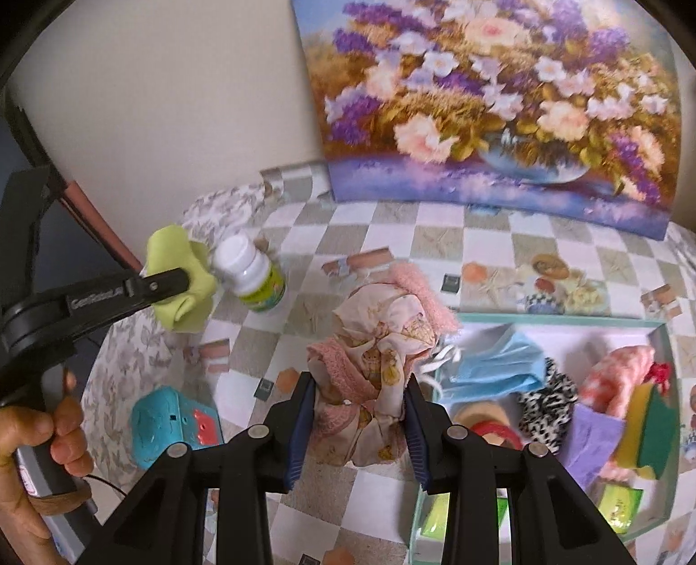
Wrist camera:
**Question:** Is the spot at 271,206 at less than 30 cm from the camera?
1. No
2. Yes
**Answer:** 1

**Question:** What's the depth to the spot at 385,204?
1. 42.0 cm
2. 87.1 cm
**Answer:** 1

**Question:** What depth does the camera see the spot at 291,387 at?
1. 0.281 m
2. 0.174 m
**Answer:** 1

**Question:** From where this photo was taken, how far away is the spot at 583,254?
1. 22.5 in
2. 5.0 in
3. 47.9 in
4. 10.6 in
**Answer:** 4

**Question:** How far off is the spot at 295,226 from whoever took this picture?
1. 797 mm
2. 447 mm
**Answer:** 2

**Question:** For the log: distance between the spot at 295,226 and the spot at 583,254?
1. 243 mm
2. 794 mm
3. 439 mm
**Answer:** 3

